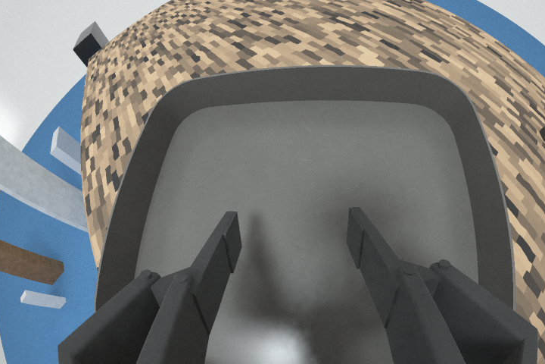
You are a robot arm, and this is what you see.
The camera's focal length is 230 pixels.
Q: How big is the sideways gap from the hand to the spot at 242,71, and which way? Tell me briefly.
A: Estimate: 0.041 m to the left.
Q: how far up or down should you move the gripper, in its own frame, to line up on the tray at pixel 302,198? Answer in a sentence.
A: I'd say 0.005 m up.
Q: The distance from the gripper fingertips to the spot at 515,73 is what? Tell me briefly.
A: About 0.362 m straight-line.
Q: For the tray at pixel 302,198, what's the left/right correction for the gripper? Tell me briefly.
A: Probably 0.007 m to the right.
